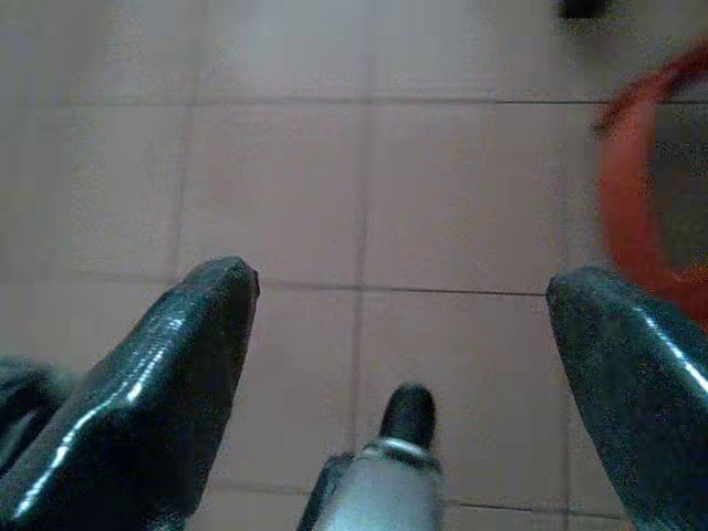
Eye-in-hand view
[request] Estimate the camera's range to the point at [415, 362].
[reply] 660 mm.
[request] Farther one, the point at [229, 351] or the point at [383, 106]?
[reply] The point at [383, 106].
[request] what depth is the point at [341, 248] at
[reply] 696 mm.
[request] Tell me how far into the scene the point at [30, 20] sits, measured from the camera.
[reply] 852 mm.
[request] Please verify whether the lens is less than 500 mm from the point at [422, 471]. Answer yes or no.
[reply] Yes.
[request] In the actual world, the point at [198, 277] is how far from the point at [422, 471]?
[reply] 232 mm.
